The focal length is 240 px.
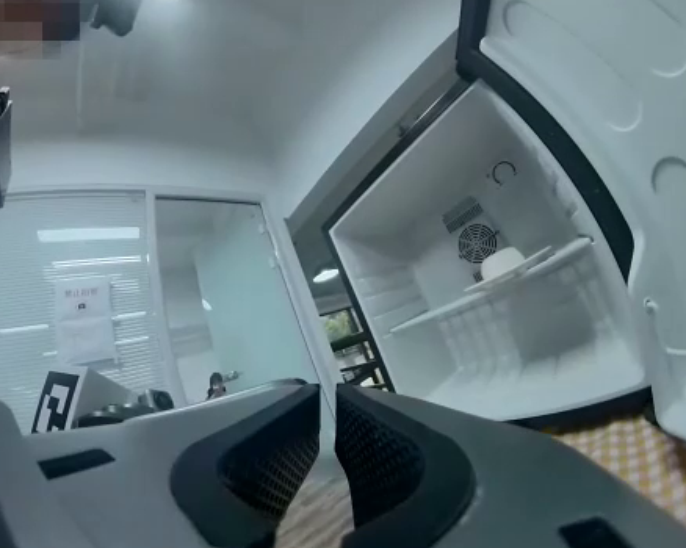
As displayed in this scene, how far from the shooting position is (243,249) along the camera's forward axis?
1.755 meters

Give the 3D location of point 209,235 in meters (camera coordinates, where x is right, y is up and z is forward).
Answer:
(-1.006, 0.290, 1.618)

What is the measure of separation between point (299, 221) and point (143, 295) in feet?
4.740

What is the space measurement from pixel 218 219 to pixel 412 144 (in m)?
1.778

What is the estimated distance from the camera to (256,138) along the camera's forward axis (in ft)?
7.333

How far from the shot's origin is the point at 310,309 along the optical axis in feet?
5.946

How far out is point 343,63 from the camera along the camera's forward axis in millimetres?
1493

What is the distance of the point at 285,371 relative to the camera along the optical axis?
5.136 ft

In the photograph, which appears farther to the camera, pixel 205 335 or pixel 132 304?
pixel 205 335

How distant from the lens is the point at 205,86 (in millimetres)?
1739

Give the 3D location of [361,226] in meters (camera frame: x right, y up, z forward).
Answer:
(0.038, 0.101, 0.495)

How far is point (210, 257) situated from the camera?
1572mm

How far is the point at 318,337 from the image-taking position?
1734 mm

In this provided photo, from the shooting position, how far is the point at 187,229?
152.0 cm

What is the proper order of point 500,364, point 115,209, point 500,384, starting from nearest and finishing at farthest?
point 500,384
point 500,364
point 115,209

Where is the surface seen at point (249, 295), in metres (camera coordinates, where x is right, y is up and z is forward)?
(-0.678, -0.156, 1.648)

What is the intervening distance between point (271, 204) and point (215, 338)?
1.238 m

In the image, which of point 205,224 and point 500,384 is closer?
point 500,384

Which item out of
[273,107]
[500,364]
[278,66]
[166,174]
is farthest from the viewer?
[273,107]

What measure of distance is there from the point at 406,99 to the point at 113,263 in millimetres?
2057

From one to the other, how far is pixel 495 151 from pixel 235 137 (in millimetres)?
2462

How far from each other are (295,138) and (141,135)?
1.357 meters

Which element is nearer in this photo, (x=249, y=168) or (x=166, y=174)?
(x=166, y=174)
